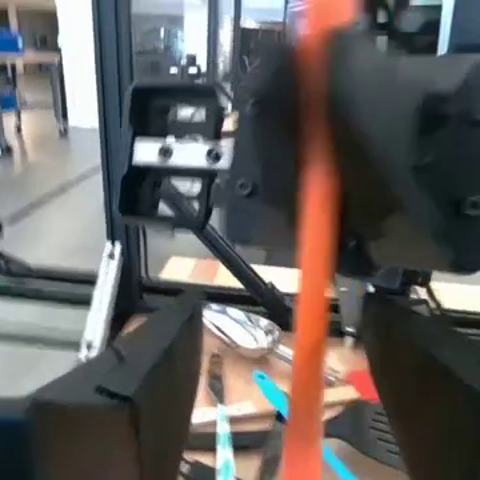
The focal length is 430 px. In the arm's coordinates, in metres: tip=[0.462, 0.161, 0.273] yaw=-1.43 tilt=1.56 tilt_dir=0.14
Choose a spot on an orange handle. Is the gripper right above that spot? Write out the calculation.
Orange handle: at (315, 254)
Spot straight below the gripper: (288, 310)
Gap right in the picture ≈ 0.005 m
Gap up in the picture ≈ -0.004 m
Picture right, in the arm's axes = (cos(yaw), sin(yaw)) = (cos(-1.43), sin(-1.43)) = (0.140, -0.990)
Picture up, in the arm's axes = (-sin(yaw), cos(yaw)) = (0.990, 0.140)
Move = gap right × picture right + gap up × picture up = 0.005 × (0.140, -0.990) + (-0.004) × (0.990, 0.140) = (-0.003, -0.006) m
Target = tip + move = (0.462, 0.161) + (-0.003, -0.006) = (0.459, 0.155) m
Distance to move = √((-0.003)² + (-0.006)²) = 0.007 m
Lined up (within 0.02 m)? 0.007 < 0.02, so yes
